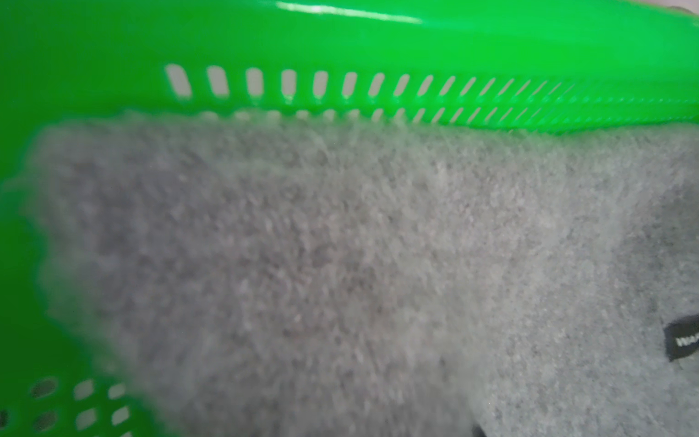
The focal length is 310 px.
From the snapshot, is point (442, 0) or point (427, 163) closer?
point (442, 0)

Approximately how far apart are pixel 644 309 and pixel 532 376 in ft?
0.248

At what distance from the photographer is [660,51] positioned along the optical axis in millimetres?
104

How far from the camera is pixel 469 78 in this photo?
93 mm

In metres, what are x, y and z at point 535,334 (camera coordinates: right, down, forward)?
(0.075, 0.044, 0.119)

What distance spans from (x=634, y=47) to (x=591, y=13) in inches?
1.05

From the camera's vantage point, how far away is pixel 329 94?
87mm

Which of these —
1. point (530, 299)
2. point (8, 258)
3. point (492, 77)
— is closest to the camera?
point (8, 258)

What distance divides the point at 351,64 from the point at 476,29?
3.3cm

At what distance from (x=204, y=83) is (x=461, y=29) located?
65mm

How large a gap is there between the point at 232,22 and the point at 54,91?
3.9 centimetres

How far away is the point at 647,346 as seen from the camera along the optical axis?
13.7 cm

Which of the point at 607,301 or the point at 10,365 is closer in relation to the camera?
the point at 10,365

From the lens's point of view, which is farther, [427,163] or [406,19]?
[427,163]

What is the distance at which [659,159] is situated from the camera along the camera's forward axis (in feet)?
0.471

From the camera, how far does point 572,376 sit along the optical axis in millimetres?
123

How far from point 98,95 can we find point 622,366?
210mm

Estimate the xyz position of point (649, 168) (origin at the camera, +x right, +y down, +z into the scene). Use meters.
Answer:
(0.146, -0.023, 0.141)

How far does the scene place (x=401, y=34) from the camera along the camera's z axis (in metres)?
0.076

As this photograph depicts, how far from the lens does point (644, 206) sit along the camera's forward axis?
14.1cm

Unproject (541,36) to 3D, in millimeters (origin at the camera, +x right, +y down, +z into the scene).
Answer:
(55, -49, 86)

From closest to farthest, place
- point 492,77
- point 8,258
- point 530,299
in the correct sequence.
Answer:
point 8,258 → point 492,77 → point 530,299

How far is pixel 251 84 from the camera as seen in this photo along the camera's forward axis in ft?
0.263
